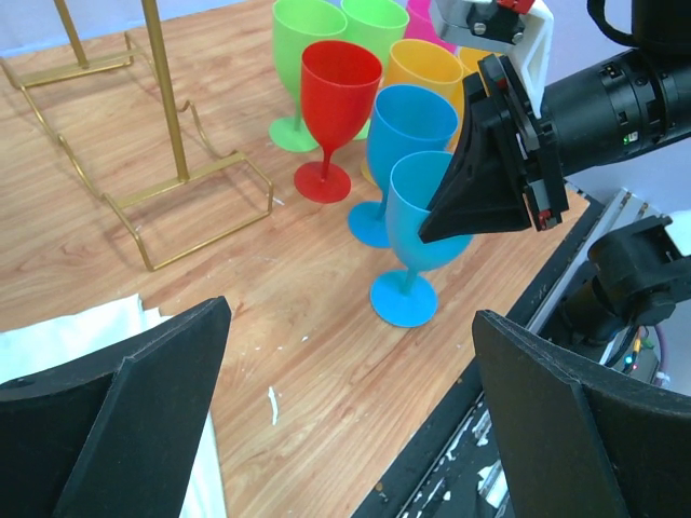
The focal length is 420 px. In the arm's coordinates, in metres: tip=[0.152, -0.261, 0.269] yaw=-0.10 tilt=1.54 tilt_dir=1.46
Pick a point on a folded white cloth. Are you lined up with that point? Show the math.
Folded white cloth: at (66, 343)
Spot straight below the gripper: (290, 472)
Offset right in the image ≈ -0.199 m
Offset up in the image ≈ 0.082 m
Image right, in the arm's axes = (cos(yaw), sin(yaw)) = (cos(-0.10), sin(-0.10)) = (0.995, -0.100)
Image up, in the arm's axes = (-sin(yaw), cos(yaw)) = (0.100, 0.995)
Move = offset right × image right + offset up × image up = -0.199 × (0.995, -0.100) + 0.082 × (0.100, 0.995) = (-0.190, 0.101) m
Goal = tip + move = (0.152, -0.261) + (-0.190, 0.101) = (-0.038, -0.160) m
Distance to move = √((-0.190)² + 0.101²) = 0.215 m
Lined up (within 0.02 m)? 0.215 ≥ 0.02, so no
